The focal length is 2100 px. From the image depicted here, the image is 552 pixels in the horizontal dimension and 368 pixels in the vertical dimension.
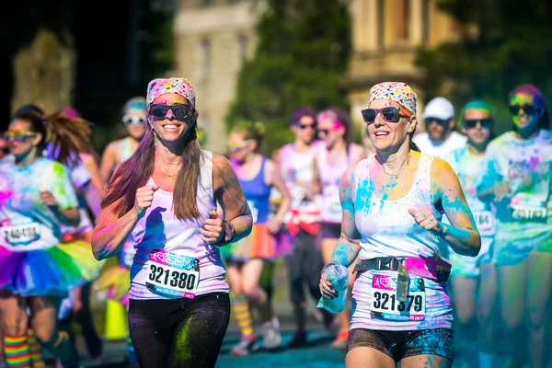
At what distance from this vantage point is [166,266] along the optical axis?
1037 cm

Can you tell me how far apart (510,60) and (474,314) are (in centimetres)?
3536

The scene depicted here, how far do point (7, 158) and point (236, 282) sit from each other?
563cm

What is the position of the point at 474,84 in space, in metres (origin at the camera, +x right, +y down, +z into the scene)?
(5.05, -2.54, 53.35)

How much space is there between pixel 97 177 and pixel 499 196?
164 inches

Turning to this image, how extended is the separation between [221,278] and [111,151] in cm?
818

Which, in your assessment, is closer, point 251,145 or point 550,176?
point 550,176

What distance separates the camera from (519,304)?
15.1 m

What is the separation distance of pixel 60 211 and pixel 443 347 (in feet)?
16.3

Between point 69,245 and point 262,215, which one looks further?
point 262,215

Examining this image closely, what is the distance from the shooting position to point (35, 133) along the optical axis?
49.4ft

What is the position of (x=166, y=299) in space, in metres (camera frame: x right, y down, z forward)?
(-0.55, 0.57, 10.41)

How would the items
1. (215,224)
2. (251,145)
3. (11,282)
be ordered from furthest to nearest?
1. (251,145)
2. (11,282)
3. (215,224)

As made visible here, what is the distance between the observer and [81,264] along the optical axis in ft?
52.1

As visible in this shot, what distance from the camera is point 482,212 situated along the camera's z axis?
15.5m

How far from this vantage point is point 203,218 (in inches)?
414

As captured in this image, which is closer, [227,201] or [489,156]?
[227,201]

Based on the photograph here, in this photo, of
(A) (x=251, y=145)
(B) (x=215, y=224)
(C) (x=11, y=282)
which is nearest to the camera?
(B) (x=215, y=224)

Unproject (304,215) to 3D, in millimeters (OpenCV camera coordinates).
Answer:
(296, 324, 21398)

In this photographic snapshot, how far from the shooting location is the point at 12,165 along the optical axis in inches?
583

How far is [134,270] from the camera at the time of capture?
10590mm

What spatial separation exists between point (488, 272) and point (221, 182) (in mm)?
4921

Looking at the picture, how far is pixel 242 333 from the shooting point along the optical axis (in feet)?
66.4
